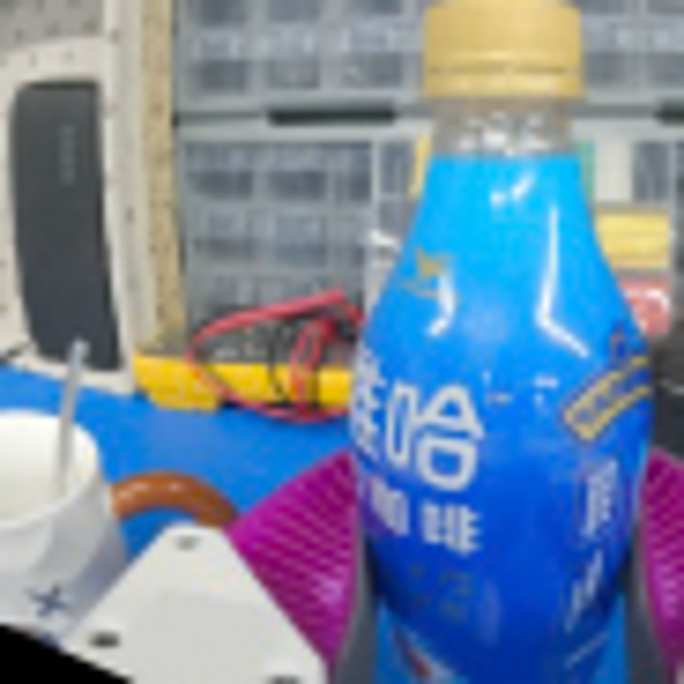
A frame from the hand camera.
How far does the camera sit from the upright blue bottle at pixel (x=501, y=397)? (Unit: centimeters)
The upright blue bottle at pixel (x=501, y=397) sits about 9.2 centimeters away.
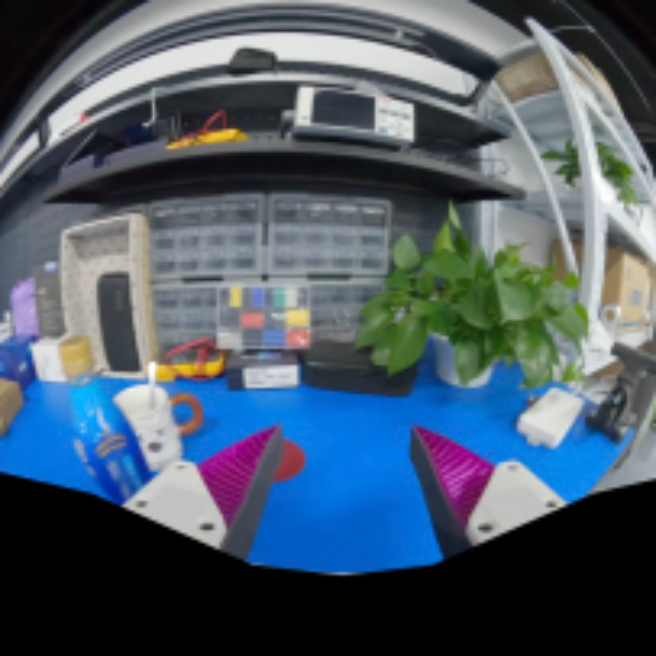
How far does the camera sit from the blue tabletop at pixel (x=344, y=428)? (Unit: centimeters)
The blue tabletop at pixel (x=344, y=428) sits about 42.5 centimeters away.
